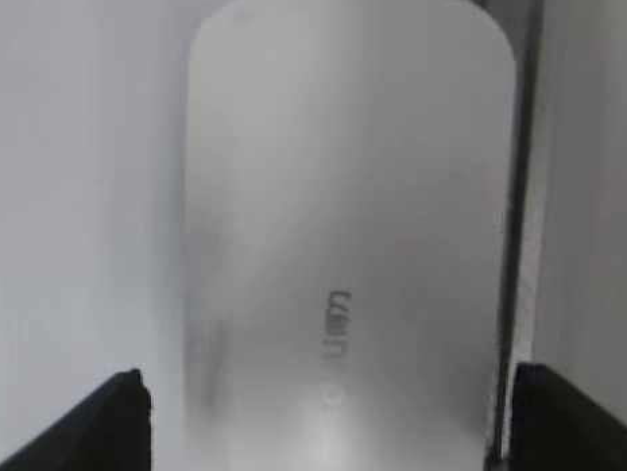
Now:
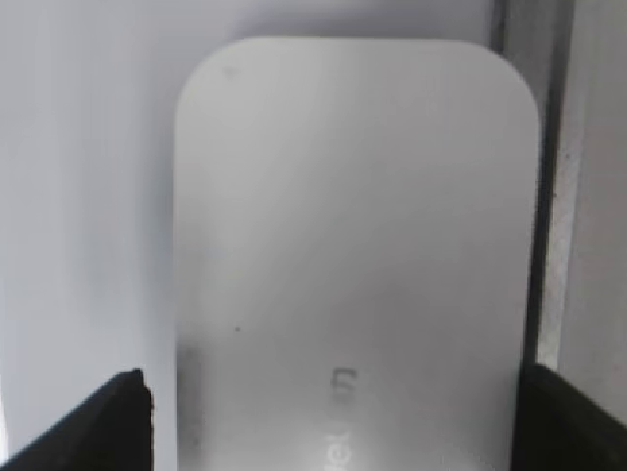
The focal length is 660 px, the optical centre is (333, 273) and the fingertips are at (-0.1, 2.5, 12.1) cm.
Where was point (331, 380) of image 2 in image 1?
[327, 302]
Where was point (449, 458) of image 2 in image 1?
[433, 392]
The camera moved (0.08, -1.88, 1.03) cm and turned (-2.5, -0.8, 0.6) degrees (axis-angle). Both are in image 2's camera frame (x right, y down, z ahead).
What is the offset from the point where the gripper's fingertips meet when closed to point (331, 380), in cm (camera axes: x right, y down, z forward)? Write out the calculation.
Same point in image 1: (327, 302)
Lens distortion: small
Corrected for the turn = (327, 302) rotated by (2.5, 0.8, -0.6) degrees = (336, 273)
Shift in y = 273 - 380 = -107 px
Pixels from centre = 273 - 273 = 0 px
Depth = (focal length * move down - pixels from centre * move ahead) / shift = (660 * (-1.88) - 0 * 1.03) / (-107) = (-1240.8 - 0) / (-107) = -1240.8 / (-107) = 11.6 cm
Right of the camera = (x - centre x) * depth / focal length = (331 - 333) * 11.6 / 660 = 0.0 cm
Down from the camera = (y - centre y) * depth / focal length = (380 - 273) * 11.6 / 660 = 1.9 cm
Offset = (right, down, depth) - fingertips = (0.0, 1.9, 11.6) - (-0.1, 2.5, 12.1) = (0.1, -0.6, -0.5) cm
If I closed now, would that point be between the fingertips? yes
